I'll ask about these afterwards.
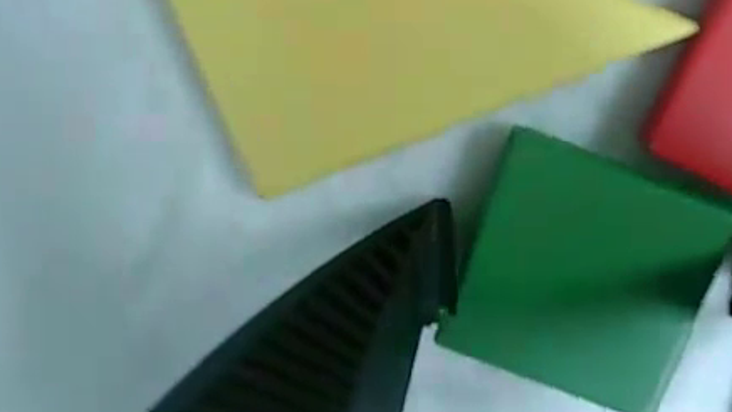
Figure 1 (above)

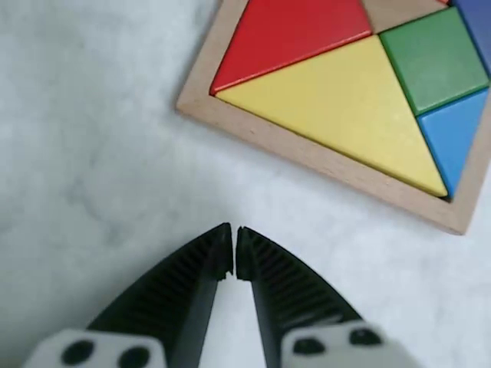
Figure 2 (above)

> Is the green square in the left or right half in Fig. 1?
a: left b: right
b
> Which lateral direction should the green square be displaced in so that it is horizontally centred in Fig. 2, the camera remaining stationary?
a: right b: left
b
